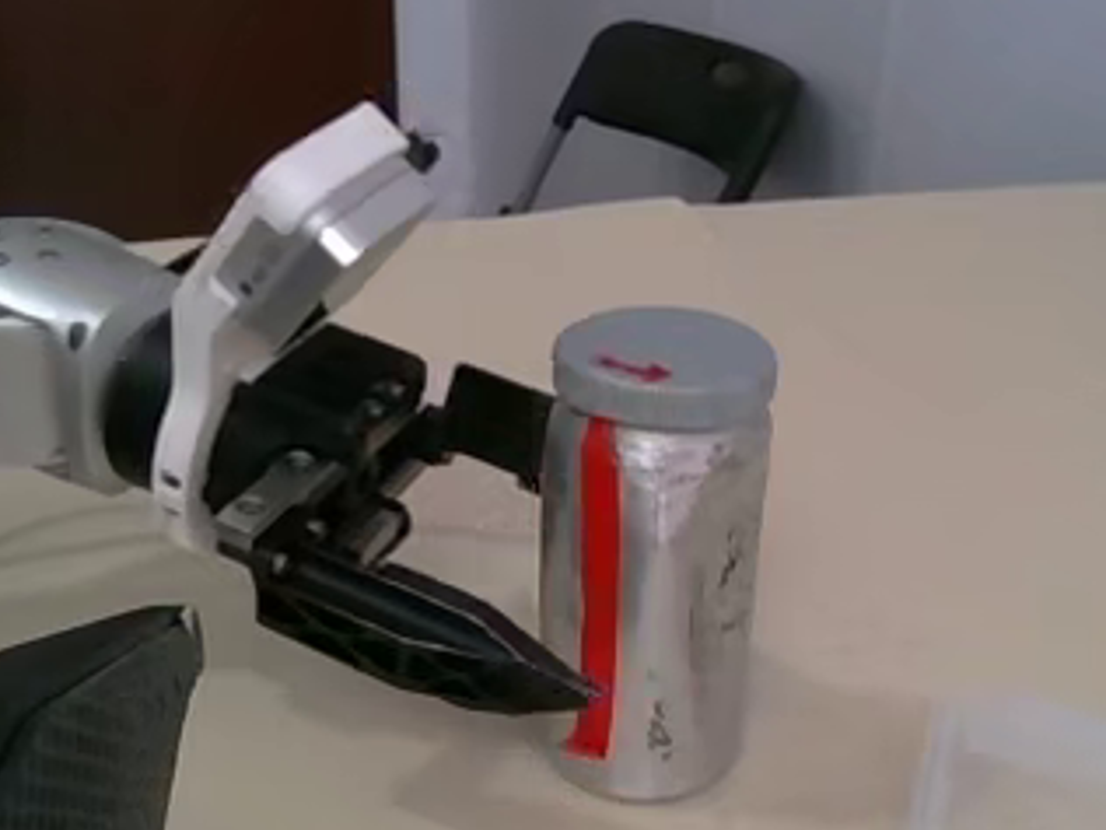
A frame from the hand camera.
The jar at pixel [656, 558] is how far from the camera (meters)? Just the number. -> 0.301
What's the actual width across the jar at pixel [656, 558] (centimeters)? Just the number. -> 5.0
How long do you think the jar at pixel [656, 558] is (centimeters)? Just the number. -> 11.7
